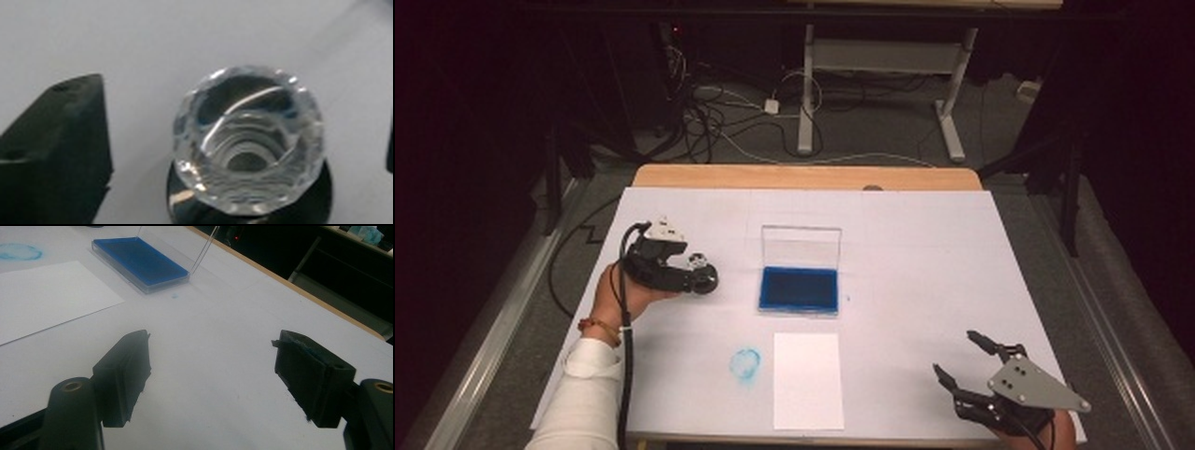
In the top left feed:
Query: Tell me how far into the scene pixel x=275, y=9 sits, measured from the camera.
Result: 20.1 cm
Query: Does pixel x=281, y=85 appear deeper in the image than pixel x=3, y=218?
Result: yes
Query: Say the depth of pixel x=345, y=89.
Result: 18.0 cm
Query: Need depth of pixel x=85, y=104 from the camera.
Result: 9.4 cm
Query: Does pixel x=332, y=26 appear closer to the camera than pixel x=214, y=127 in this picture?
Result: no
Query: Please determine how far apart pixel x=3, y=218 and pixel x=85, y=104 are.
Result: 2.7 cm
